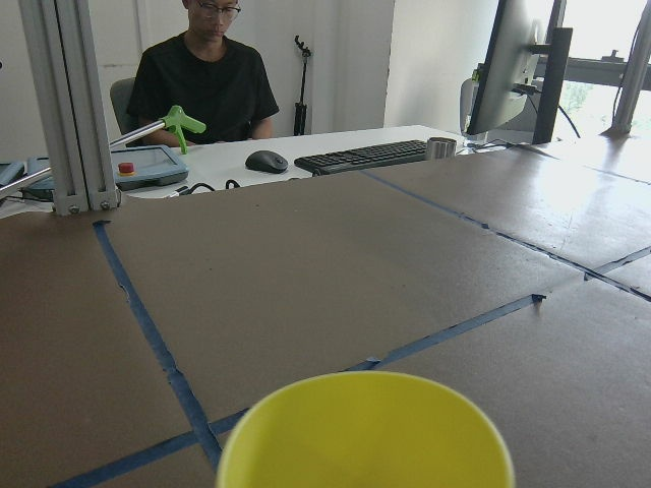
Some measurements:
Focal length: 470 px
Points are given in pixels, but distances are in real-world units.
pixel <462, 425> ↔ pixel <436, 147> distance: 32.9 inches.
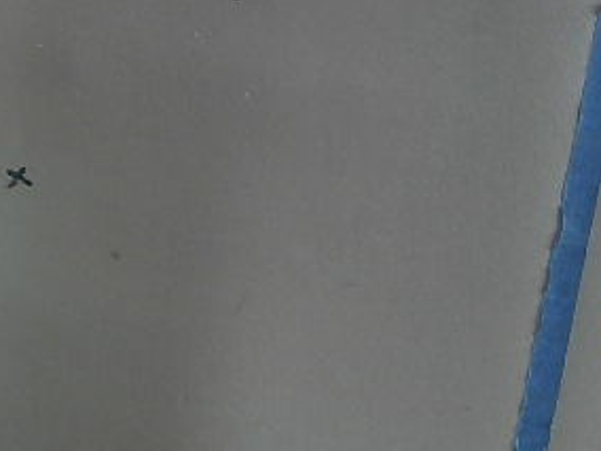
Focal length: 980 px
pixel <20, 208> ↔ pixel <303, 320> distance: 3.6 inches.
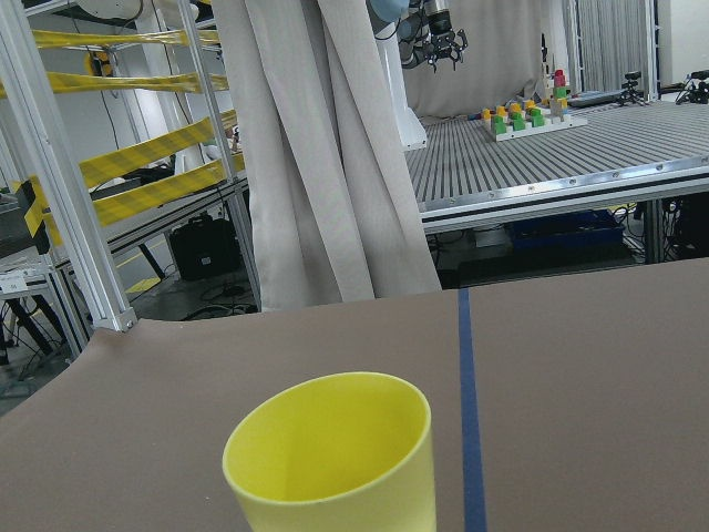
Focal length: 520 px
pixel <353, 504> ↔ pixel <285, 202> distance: 37.4 inches.
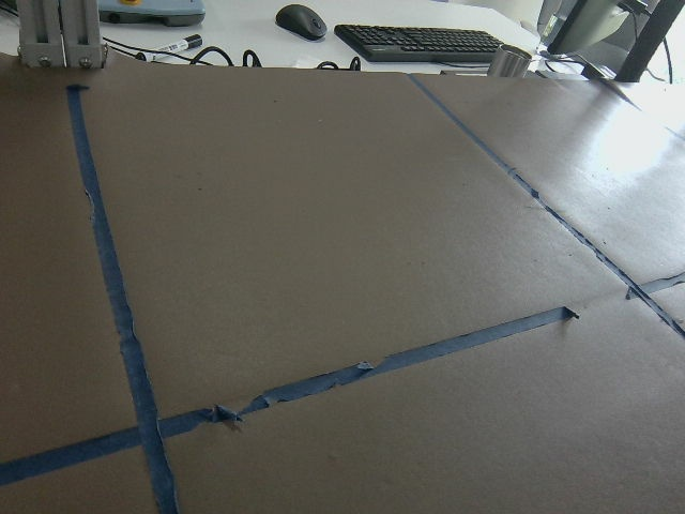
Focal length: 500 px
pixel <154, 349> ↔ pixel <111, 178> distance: 6.3 inches.
